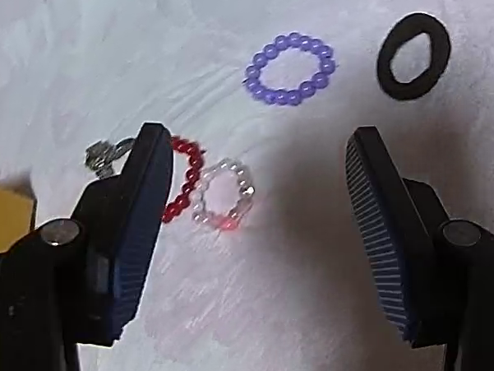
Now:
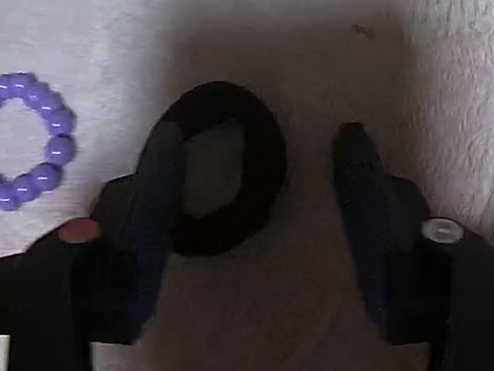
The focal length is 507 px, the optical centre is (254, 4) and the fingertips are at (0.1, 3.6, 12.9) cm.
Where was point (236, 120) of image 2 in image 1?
[424, 32]
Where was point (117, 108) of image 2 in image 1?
[357, 40]
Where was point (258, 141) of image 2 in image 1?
[437, 38]
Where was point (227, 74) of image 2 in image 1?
[419, 9]
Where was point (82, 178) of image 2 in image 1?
[338, 80]
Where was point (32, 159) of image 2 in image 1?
[308, 75]
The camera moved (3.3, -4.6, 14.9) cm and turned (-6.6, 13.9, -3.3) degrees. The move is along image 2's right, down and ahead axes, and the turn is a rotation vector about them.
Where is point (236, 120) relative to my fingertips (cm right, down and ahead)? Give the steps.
Match in image 1: (424, 32)
Lens distortion: small
Without the rotation = (424, 32) rotated by (6.6, -13.9, 3.3) degrees = (295, -21)
Parallax in y = -21 - 120 = -141 px
Pixels from centre = -21 - 4 = -25 px
Depth = (focal length * move down - pixels from centre * move ahead) / parallax = (507 * (-4.6) - (-25) * 14.9) / (-141) = (-2332.2 - (-372.5)) / (-141) = -1959.7 / (-141) = 13.9 cm
Right of the camera = (x - centre x) * depth / focal length = (236 - 254) * 13.9 / 507 = -0.5 cm
Down from the camera = (y - centre y) * depth / focal length = (120 - 4) * 13.9 / 507 = 3.2 cm
Offset = (right, down, depth) - fingertips = (-0.5, 3.2, 13.9) - (0.1, 3.6, 12.9) = (-0.6, -0.4, 1.0) cm
Between the fingers? maybe
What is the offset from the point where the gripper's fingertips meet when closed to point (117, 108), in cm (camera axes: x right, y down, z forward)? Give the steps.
Match in image 1: (357, 40)
Lens distortion: small
Without the rotation = (357, 40) rotated by (6.6, -13.9, 3.3) degrees = (232, -17)
Parallax in y = -17 - 108 = -125 px
Pixels from centre = -17 - 4 = -21 px
Depth = (focal length * move down - pixels from centre * move ahead) / parallax = (507 * (-4.6) - (-21) * 14.9) / (-125) = (-2332.2 - (-312.9)) / (-125) = -2019.3 / (-125) = 16.2 cm
Right of the camera: about -4.5 cm
Down from the camera: about 3.5 cm
Offset = (right, down, depth) - fingertips = (-4.5, 3.5, 16.2) - (0.1, 3.6, 12.9) = (-4.6, -0.1, 3.3) cm
Between the fingers? no
